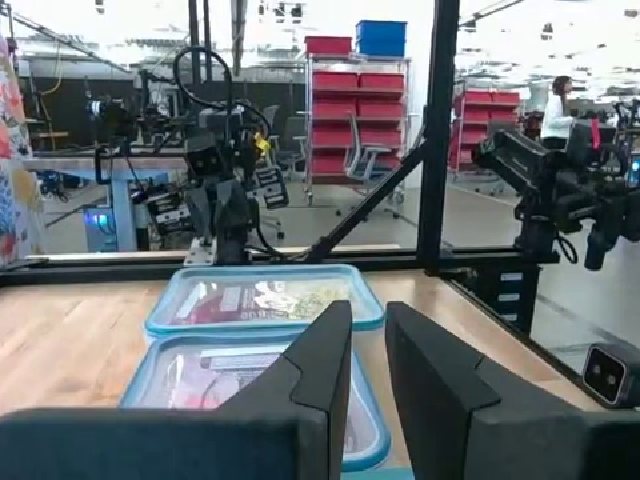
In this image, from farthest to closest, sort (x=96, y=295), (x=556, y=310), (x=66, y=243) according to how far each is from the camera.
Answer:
1. (x=66, y=243)
2. (x=556, y=310)
3. (x=96, y=295)

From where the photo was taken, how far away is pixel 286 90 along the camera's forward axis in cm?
514.4

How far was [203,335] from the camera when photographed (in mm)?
410

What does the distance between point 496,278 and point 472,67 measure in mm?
4656

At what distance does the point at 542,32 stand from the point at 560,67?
426 millimetres

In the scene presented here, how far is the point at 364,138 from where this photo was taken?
17.445ft

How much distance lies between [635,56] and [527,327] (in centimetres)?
502.0

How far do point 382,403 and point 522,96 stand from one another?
523.0 cm

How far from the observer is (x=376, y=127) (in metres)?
5.296

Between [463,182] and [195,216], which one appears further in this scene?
[463,182]

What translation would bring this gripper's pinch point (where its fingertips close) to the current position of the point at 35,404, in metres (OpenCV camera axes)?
(-0.284, 0.136, 0.304)

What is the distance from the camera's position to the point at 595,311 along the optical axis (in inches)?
98.18

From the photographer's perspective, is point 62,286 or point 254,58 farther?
point 254,58

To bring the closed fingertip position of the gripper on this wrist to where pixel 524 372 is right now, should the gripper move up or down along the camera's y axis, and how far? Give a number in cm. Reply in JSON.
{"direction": "down", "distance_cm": 12.6}

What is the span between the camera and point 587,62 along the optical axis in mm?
4560

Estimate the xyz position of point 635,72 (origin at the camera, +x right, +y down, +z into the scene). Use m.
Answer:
(3.354, -1.781, 4.469)

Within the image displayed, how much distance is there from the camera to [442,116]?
76.2 centimetres

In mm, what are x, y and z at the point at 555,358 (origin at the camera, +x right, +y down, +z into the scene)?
(272, 136, 487)

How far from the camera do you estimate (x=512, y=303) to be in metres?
0.871

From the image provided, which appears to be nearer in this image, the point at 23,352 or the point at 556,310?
the point at 23,352

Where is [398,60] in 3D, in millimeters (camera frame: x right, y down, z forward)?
(909, -2086, 5010)

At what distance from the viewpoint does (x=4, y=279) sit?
28.32 inches

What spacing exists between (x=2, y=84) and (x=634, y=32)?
221.53 inches

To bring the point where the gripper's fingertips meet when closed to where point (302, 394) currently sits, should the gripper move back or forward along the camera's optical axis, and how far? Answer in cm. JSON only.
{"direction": "back", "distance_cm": 4.8}

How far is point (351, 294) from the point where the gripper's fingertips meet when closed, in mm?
443

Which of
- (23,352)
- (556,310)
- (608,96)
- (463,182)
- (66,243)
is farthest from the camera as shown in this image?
(463,182)

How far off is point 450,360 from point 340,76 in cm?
534.3
